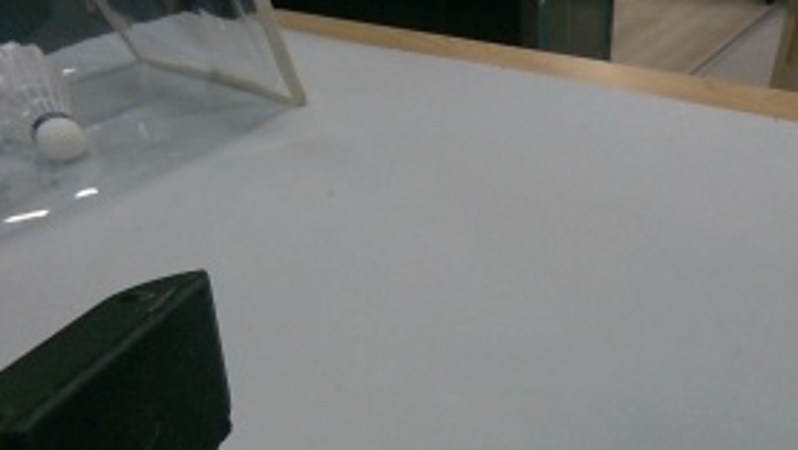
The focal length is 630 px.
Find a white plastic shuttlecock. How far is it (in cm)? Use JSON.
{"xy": [12, 79], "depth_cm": 45.6}
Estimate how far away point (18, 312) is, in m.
0.28
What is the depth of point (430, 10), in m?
1.47
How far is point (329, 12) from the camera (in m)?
1.44
